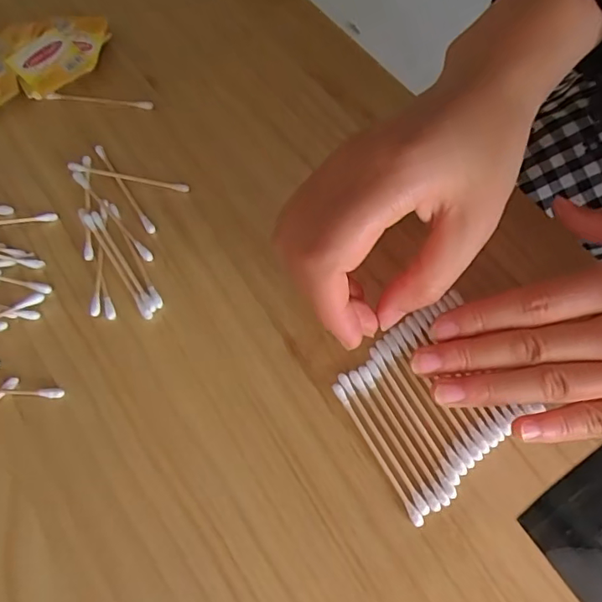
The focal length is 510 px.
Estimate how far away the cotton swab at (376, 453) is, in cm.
23.5
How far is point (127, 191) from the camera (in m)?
0.295
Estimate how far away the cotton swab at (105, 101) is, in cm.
32.5
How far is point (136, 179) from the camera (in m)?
0.297
